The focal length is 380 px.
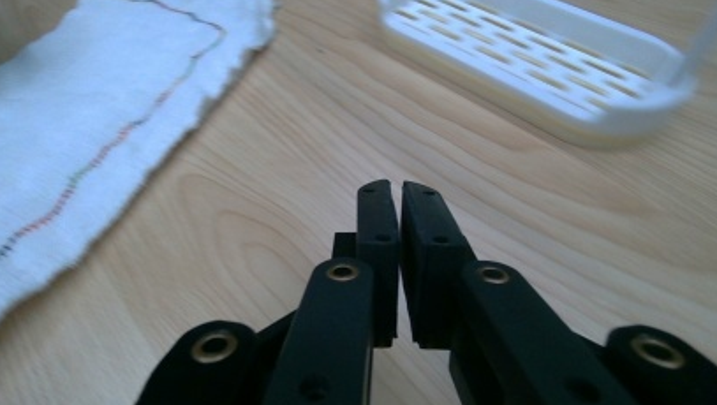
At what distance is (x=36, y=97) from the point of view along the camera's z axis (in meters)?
0.203

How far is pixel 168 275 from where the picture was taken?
0.147 metres

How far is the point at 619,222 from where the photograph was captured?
0.151m

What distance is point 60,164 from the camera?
0.566ft

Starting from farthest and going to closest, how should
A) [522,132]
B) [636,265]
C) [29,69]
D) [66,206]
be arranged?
[29,69], [522,132], [66,206], [636,265]

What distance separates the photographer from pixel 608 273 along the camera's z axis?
5.45 inches

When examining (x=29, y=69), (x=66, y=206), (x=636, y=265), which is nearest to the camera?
(x=636, y=265)

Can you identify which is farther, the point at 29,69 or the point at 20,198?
the point at 29,69

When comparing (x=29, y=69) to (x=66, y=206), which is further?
(x=29, y=69)

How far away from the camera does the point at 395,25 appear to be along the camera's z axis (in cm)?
21.6

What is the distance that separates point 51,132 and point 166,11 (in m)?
0.116

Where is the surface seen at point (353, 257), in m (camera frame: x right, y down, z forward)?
(-0.001, 0.012, 0.083)

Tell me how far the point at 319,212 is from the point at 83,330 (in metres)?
0.094

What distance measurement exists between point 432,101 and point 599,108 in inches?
3.05

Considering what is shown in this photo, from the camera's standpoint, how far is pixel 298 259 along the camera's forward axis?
14.8 centimetres

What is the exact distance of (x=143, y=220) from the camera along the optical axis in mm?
163

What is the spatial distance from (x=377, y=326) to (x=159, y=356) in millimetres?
91

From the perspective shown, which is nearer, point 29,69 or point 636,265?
point 636,265

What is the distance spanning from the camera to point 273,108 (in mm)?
201

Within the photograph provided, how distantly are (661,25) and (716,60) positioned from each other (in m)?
0.040

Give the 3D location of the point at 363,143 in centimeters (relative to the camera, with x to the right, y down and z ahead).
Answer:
(0.3, -2.8, 18.3)

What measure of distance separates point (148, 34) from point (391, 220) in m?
0.230

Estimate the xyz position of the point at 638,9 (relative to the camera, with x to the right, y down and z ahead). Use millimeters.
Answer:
(182, -126, 244)
